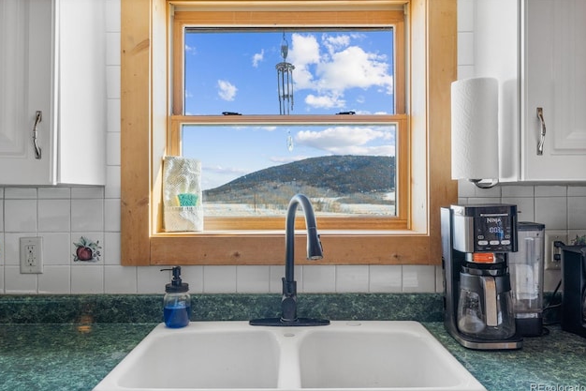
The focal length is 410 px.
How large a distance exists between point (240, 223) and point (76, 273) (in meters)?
0.61

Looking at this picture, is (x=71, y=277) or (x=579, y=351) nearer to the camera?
(x=579, y=351)

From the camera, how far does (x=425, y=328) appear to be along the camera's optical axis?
133cm

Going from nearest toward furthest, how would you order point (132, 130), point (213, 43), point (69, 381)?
point (69, 381) → point (132, 130) → point (213, 43)

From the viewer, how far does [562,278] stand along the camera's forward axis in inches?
52.5

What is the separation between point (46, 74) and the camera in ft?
3.72

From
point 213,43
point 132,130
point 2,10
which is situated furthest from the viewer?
point 213,43

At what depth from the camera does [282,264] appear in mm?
1436

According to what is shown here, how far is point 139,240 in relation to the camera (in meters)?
1.42

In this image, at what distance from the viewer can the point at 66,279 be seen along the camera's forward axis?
144 cm

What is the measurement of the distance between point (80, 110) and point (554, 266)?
1.66m

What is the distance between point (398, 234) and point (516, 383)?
598 mm

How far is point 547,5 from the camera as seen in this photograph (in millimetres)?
1146

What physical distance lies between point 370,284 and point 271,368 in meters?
0.44

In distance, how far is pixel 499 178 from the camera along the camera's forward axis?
1251 mm

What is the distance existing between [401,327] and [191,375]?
0.68 metres

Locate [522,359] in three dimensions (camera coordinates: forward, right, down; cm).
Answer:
(109, 60, 43)

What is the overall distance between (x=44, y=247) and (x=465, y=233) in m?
1.39

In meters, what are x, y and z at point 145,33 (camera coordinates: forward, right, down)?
(1.43, -0.51, -0.57)

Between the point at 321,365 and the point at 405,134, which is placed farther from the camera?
the point at 405,134

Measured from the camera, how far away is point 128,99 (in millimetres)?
1424

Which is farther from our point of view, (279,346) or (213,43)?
(213,43)

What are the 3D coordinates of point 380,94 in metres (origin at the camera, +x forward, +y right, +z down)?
(1.68, 0.36, -0.41)
